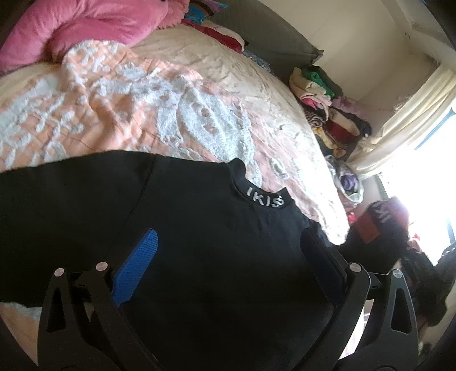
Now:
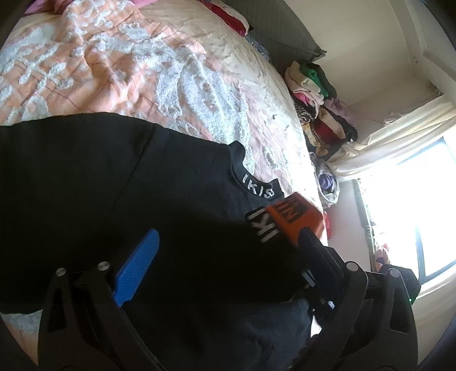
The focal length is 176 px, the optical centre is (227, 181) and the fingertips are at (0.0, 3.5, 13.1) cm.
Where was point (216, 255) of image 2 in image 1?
[223, 263]
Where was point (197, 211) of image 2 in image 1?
[201, 225]
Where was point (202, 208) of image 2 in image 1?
[206, 222]
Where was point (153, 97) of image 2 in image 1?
[155, 130]
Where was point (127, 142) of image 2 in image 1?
[133, 172]
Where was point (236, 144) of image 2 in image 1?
[235, 161]
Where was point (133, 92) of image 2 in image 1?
[136, 128]
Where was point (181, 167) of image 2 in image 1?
[182, 188]
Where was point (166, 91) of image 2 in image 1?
[166, 123]
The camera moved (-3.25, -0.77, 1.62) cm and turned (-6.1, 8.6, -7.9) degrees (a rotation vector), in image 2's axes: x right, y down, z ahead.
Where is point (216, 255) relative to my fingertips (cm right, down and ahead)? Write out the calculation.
Match in image 1: (223, 263)
Lens distortion: small
With the camera's turn undone = (223, 263) rotated by (6.1, -8.6, 7.9) degrees = (187, 239)
Parallax in x = 187 - 216 = -29 px
Pixels from centre = 187 - 227 = -40 px
Depth = (focal length × move right - pixels from centre × move ahead) / parallax = (176 × (-3.25) - (-40) × 1.62) / (-29) = (-572 - (-64.8)) / (-29) = -507.2 / (-29) = 17.5 cm
Right of the camera ≈ -1.1 cm
Down from the camera ≈ 7.8 cm
From the fingertips = (right, down, depth) - fingertips = (-1.1, 7.8, 17.5) - (0.0, 3.5, 13.1) = (-1.1, 4.3, 4.4) cm
Would the fingertips close on that exact spot? no
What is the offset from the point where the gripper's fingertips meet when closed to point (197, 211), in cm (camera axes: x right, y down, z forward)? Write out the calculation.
Match in image 1: (201, 225)
Lens distortion: small
With the camera's turn undone = (201, 225) rotated by (6.1, -8.6, 7.9) degrees = (169, 201)
Parallax in x = 169 - 197 = -28 px
Pixels from centre = 169 - 227 = -58 px
Depth = (focal length × move right - pixels from centre × move ahead) / parallax = (176 × (-3.25) - (-58) × 1.62) / (-28) = (-572 - (-93.96)) / (-28) = -478.04 / (-28) = 17.1 cm
Right of the camera = (x - centre x) × depth / focal length = (197 - 227) × 17.1 / 176 = -2.9 cm
Down from the camera = (y - centre y) × depth / focal length = (211 - 181) × 17.1 / 176 = 2.9 cm
From the fingertips = (right, down, depth) - fingertips = (-2.9, 2.9, 17.1) - (0.0, 3.5, 13.1) = (-2.9, -0.6, 4.0) cm
Would the fingertips close on that exact spot? no
